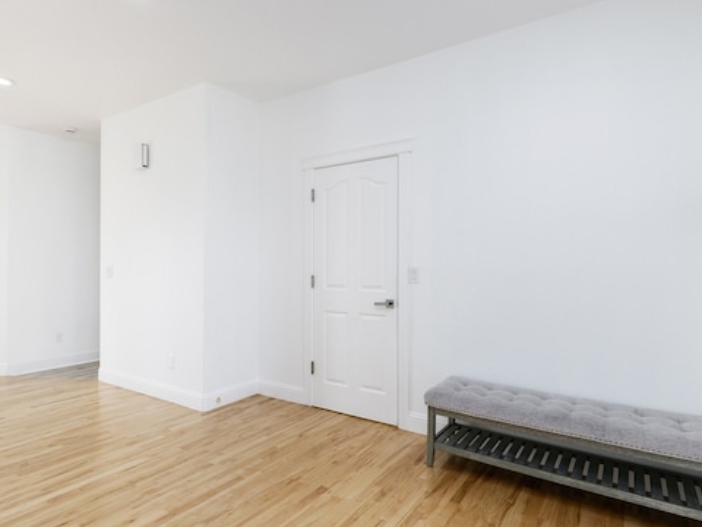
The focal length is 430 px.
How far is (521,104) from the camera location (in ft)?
9.26

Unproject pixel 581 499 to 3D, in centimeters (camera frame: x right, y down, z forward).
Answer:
(122, 125, 234)

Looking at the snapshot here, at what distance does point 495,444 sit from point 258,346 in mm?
2329

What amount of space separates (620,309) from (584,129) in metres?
1.08

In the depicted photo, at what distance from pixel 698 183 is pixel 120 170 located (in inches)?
183

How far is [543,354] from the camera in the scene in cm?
272

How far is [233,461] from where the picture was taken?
2.71m

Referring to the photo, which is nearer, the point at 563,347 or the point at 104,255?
the point at 563,347

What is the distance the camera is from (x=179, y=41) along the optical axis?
291 cm

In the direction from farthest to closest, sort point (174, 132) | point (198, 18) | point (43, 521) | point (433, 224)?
point (174, 132) → point (433, 224) → point (198, 18) → point (43, 521)

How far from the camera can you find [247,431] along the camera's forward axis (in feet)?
10.5

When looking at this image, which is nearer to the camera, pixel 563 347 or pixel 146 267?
pixel 563 347

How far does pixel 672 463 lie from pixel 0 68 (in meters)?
4.99

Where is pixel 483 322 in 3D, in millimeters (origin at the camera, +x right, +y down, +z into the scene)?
(888, 398, 2939)

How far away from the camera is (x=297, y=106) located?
3.86m

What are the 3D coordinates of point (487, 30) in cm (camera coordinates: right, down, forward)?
(90, -154, 286)

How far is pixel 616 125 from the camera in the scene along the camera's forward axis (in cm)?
253

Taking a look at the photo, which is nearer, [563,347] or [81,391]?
[563,347]

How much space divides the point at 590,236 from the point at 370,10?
1884 millimetres

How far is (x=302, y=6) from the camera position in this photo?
255cm

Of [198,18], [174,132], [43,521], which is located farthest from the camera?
[174,132]

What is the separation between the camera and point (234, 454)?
2811 millimetres

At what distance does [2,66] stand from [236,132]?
5.94 ft
